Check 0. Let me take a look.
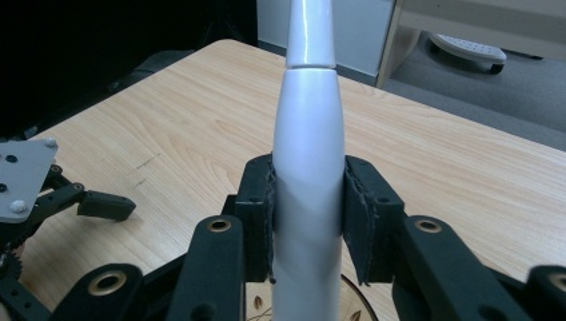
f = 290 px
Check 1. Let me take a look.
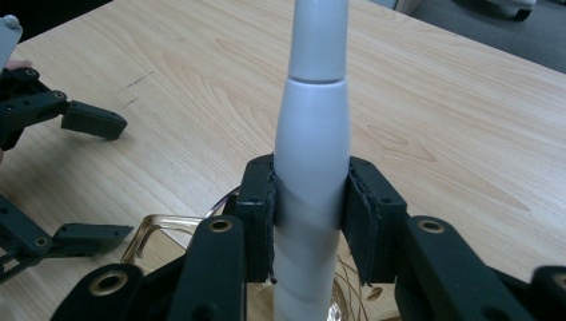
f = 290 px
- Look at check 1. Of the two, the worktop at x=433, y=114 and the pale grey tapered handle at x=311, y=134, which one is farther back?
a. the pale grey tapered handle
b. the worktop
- b. the worktop
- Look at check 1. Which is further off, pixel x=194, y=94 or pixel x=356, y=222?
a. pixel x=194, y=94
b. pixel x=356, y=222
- a. pixel x=194, y=94
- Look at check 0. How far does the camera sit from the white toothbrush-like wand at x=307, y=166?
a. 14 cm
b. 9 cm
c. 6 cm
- b. 9 cm
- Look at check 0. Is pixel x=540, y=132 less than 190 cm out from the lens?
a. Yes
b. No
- a. Yes
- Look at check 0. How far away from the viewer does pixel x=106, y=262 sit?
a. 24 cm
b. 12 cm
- a. 24 cm
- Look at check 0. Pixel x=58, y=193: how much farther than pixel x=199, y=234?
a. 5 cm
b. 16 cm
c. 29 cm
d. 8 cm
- b. 16 cm
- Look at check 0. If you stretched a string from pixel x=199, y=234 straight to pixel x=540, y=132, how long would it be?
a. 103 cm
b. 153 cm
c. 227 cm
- b. 153 cm
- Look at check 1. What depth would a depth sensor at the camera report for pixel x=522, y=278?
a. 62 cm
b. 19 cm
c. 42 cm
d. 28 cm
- b. 19 cm
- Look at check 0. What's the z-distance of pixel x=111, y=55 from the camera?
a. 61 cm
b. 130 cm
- b. 130 cm
